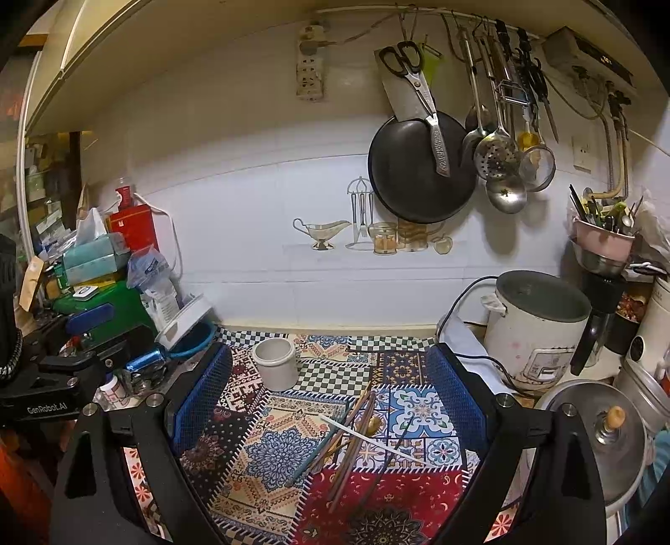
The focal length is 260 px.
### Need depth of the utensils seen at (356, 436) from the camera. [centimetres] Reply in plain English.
Maybe 40.2 centimeters.

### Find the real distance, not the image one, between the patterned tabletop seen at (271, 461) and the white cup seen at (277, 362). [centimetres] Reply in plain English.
About 20.0 centimeters apart.

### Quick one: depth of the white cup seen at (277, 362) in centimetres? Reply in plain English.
Estimated at 49.1 centimeters.

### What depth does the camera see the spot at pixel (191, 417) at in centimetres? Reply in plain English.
It's roughly 6.8 centimeters from the lens.

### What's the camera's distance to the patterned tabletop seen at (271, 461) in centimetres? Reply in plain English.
I'd estimate 36.0 centimeters.

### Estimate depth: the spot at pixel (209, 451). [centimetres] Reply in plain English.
Depth: 36.7 centimeters.

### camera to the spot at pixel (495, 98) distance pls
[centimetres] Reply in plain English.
Roughly 33.2 centimeters from the viewpoint.

